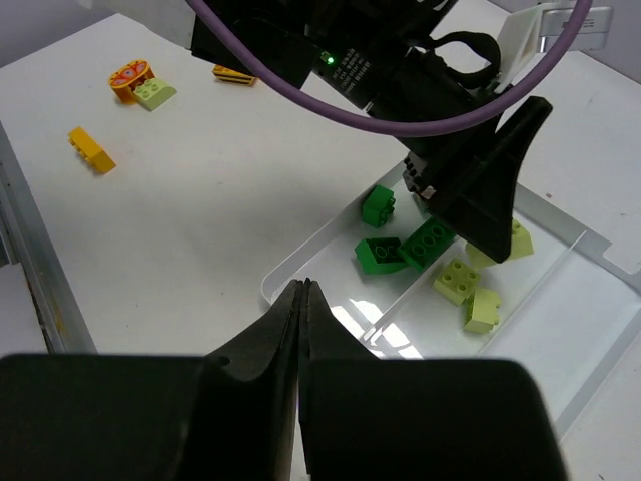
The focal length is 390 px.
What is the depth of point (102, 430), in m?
0.030
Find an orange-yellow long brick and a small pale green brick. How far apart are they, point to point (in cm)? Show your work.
Orange-yellow long brick: at (90, 147), depth ≈ 49.0 cm
Small pale green brick: at (155, 93), depth ≈ 54.3 cm
Gap across the image ≈ 10.7 cm
Depth gap = 54.3 - 49.0 = 5.3 cm
Straight-line distance = sqrt(gap across the image^2 + depth gap^2) = sqrt(10.7^2 + 5.3^2) = 11.9 cm
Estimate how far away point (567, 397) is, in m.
0.332
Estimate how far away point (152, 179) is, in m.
0.494
